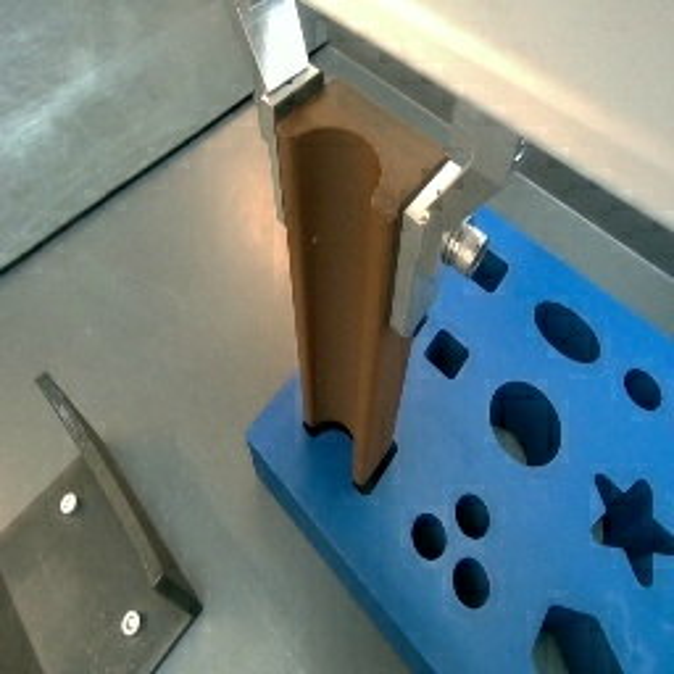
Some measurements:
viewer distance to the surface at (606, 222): 373 millimeters
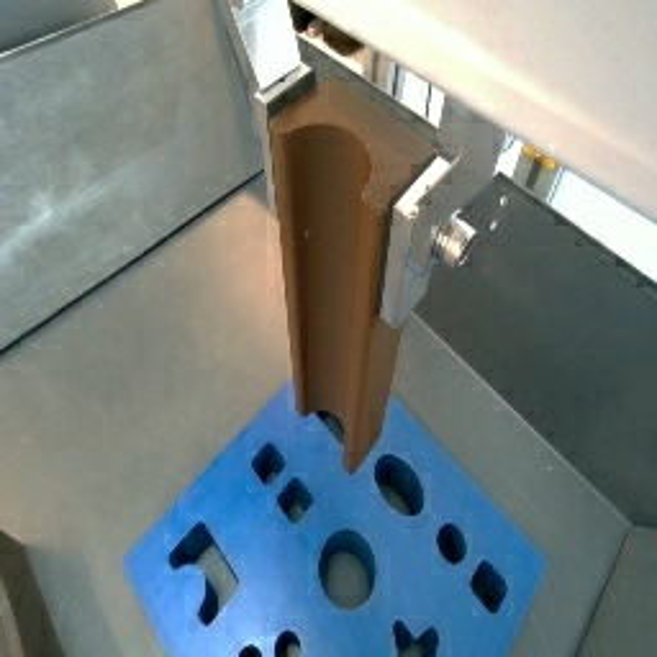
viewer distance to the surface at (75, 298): 461 millimeters
